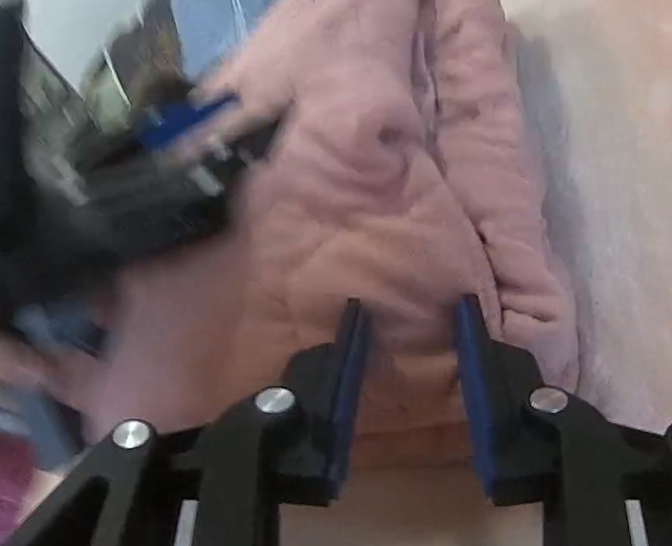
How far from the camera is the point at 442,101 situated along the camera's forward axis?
0.168m

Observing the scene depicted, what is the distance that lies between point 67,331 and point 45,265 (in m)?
0.042

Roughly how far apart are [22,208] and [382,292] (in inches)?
4.59

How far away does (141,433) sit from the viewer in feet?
0.251

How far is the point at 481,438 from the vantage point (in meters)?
0.078

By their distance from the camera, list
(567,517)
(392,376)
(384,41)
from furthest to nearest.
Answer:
(384,41) > (392,376) > (567,517)

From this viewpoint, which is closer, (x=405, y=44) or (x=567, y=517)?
(x=567, y=517)

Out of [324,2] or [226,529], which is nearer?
[226,529]

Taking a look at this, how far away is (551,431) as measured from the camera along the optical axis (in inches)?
2.81

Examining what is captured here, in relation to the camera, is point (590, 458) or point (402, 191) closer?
point (590, 458)

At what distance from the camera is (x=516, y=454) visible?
72 millimetres

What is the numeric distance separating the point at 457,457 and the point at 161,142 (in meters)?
0.201

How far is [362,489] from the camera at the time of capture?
0.484 feet

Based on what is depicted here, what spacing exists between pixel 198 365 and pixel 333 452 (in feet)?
0.320

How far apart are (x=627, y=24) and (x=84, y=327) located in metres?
0.277

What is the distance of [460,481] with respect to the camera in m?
0.125

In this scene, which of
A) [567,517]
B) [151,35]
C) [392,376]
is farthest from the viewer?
[151,35]

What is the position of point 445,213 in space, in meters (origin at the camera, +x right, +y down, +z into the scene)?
(0.031, -0.017, 0.131)

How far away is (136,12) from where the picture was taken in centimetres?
132.8

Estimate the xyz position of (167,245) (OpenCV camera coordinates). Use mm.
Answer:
(-55, -7, 149)

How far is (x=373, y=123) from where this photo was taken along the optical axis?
0.468ft

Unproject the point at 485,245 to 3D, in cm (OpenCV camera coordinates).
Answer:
(4.3, -0.7, 13.4)

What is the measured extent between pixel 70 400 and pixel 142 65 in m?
1.525
